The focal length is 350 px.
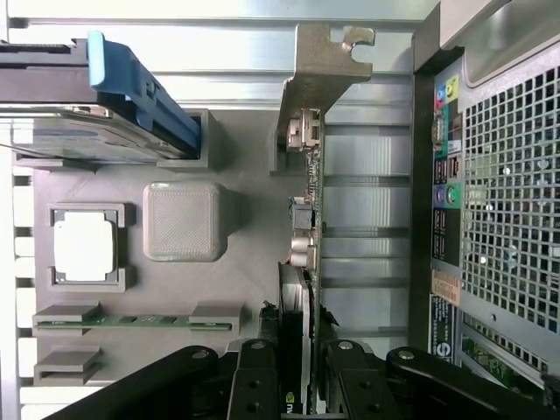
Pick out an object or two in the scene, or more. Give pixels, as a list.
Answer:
- gpu (306, 80)

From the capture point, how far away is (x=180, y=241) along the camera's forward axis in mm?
121

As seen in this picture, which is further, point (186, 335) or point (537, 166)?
point (186, 335)

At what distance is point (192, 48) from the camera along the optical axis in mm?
264

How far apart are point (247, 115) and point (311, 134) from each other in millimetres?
140

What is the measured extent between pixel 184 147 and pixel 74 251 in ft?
0.402

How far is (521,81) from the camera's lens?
0.528 feet

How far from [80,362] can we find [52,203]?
11.7cm

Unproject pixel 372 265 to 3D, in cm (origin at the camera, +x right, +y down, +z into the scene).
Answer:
(7.3, 4.1, 27.1)

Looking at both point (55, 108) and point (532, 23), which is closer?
point (55, 108)

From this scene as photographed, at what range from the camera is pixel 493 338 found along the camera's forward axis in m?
0.208

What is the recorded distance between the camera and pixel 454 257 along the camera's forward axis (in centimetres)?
22.1

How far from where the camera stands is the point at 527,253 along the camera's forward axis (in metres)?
0.157

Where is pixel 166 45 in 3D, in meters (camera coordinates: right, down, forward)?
(-0.087, -0.130, 0.264)

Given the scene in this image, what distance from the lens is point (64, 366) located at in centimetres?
24.2

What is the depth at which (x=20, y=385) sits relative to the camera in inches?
10.77

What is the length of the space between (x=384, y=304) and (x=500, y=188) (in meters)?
0.131

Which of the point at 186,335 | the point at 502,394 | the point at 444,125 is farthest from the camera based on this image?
the point at 186,335
